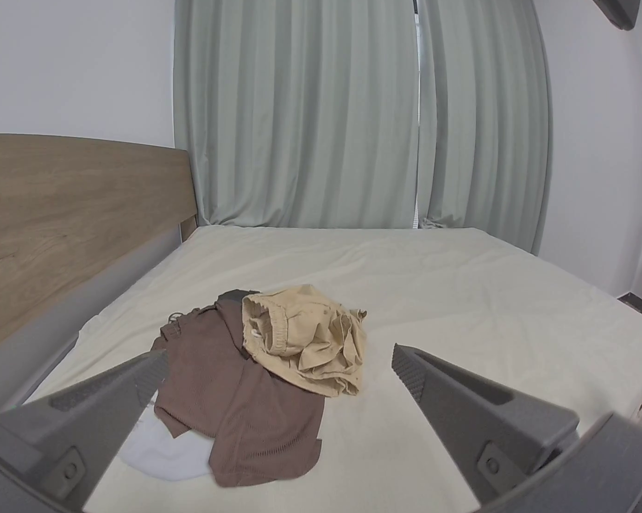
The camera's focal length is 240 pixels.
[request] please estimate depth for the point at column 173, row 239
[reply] 116.6 cm.
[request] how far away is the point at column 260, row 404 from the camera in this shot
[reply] 33.1 cm.
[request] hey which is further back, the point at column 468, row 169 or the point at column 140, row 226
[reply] The point at column 468, row 169.
